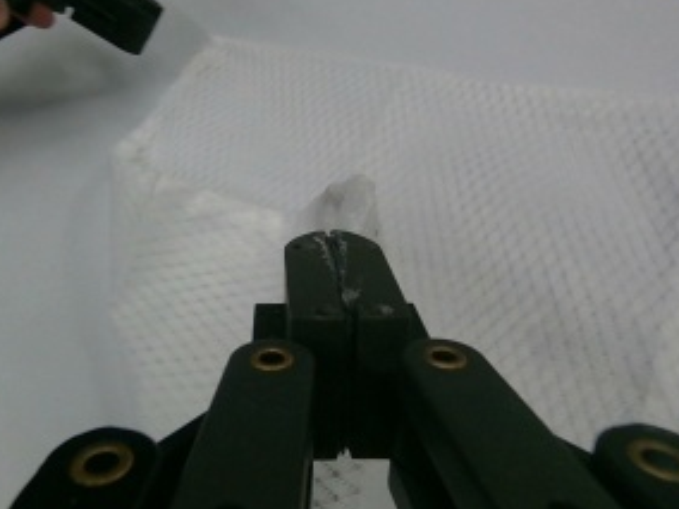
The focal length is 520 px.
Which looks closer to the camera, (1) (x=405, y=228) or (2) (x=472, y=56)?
(1) (x=405, y=228)

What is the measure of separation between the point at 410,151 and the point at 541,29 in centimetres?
11.8

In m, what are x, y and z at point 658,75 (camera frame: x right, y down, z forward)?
(0.160, -0.090, 0.274)

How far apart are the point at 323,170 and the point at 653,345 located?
15.9 cm

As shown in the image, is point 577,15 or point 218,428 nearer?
point 218,428

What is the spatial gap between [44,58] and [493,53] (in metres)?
0.316

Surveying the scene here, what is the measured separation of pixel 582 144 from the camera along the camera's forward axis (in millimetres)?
254

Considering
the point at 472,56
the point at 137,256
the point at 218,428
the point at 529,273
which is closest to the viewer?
the point at 218,428

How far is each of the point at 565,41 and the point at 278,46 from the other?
0.169 meters

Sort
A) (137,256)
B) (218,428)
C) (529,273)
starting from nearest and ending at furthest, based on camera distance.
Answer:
(218,428), (529,273), (137,256)

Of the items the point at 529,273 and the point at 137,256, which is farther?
the point at 137,256

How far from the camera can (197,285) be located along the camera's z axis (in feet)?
0.777

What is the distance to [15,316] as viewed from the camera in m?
0.241

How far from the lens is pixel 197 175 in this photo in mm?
277

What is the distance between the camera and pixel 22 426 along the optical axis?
21.0 centimetres

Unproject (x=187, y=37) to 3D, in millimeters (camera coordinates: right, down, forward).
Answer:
(-107, -153, 358)

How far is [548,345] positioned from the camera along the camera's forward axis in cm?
20.0

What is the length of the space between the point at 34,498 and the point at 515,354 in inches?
7.04

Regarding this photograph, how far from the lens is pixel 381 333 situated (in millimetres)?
81

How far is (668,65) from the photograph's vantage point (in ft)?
0.906

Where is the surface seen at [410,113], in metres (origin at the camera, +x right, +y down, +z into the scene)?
(0.037, -0.075, 0.281)

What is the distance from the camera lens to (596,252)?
8.65 inches

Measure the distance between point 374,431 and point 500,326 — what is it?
5.41 inches
